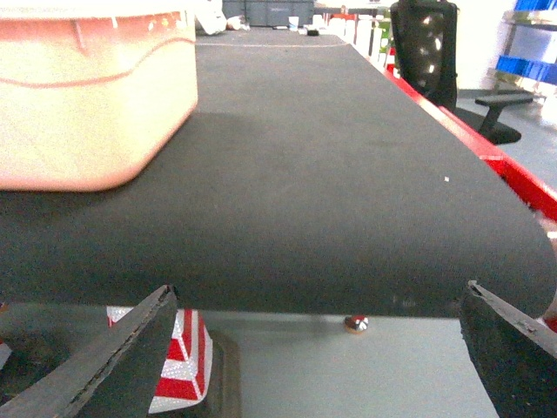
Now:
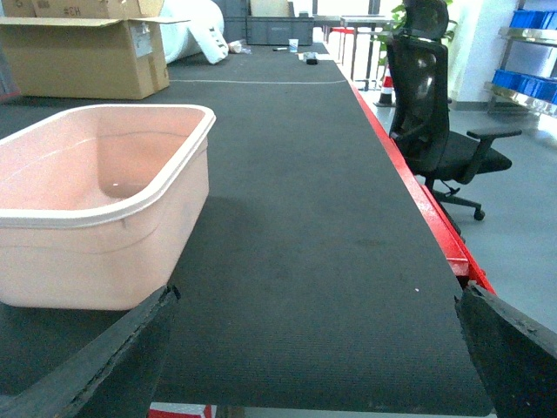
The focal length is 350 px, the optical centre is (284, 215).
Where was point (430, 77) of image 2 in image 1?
[437, 37]
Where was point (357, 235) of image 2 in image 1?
[369, 139]
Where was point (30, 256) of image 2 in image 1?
out of view
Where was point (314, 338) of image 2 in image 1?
[323, 218]
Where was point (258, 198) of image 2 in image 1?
[254, 115]
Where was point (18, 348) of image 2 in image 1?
out of view
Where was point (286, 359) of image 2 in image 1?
[287, 238]
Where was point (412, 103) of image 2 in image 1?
[418, 71]
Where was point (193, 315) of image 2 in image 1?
[171, 198]
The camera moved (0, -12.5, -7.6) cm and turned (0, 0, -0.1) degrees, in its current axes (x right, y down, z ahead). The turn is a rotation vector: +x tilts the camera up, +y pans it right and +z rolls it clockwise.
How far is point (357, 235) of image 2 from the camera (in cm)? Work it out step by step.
Same point in image 1: (369, 139)
Lens distortion: small
Corrected for the turn = (369, 139) rotated by (0, 0, 0.1) degrees = (369, 139)
Parallax in y = 139 - 235 = -96 px
Pixels from centre = 139 - 215 = -76 px
Depth = (focal length * move down - pixels from centre * move ahead) / parallax = (350 * (-12.5) - (-76) * (-7.6)) / (-96) = (-4375 - 577.6) / (-96) = -4952.6 / (-96) = 51.6 cm
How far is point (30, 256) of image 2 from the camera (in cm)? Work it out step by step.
Same point in image 1: out of view, so can't triangulate
Depth: about 31.4 cm
